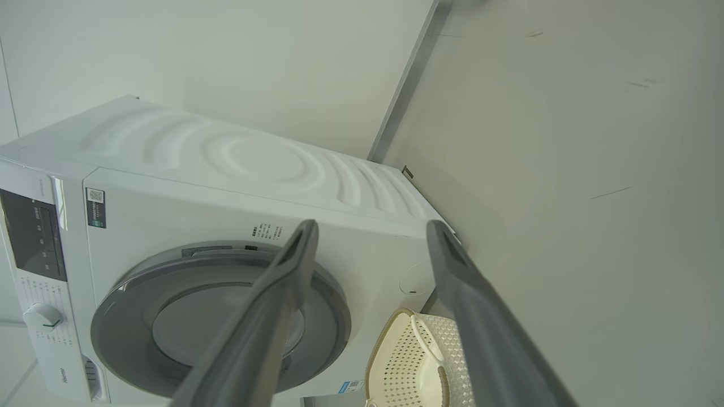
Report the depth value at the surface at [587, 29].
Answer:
It's 0.464 meters away.
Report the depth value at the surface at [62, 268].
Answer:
It's 0.405 meters away.
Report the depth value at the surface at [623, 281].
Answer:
It's 0.353 meters away.
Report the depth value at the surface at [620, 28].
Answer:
It's 0.412 meters away.
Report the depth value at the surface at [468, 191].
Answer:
It's 0.659 meters away.
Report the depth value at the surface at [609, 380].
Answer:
It's 0.343 meters away.
